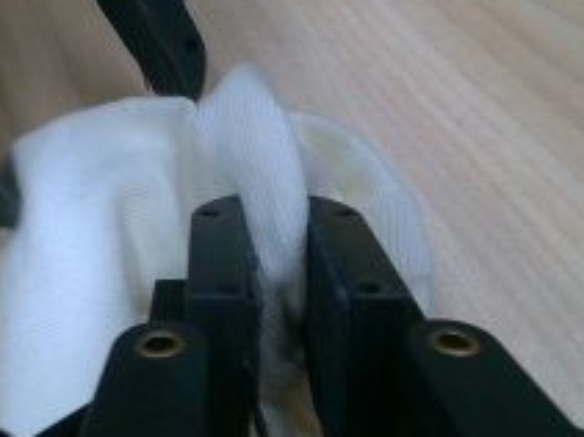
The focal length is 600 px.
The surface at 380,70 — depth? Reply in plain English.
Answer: 6.3 inches from the camera.
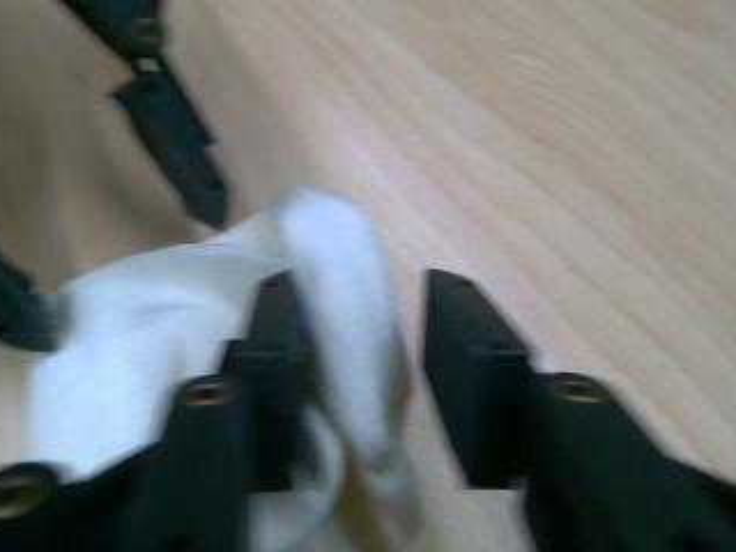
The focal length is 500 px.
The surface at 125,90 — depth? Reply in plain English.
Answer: 4.3 inches from the camera.
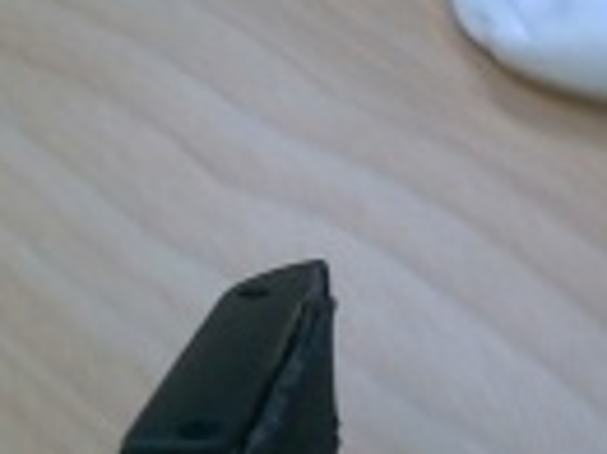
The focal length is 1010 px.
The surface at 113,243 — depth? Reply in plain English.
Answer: 6.9 inches from the camera.
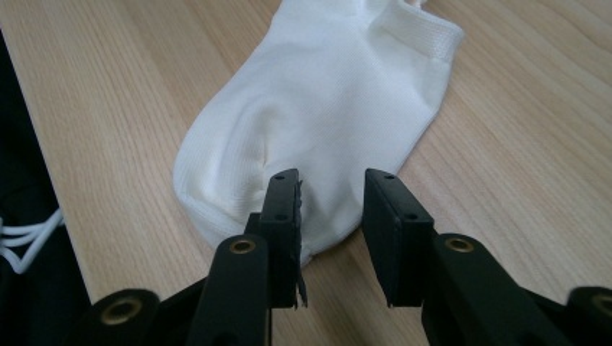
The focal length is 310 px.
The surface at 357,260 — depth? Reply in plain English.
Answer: 4.2 inches from the camera.
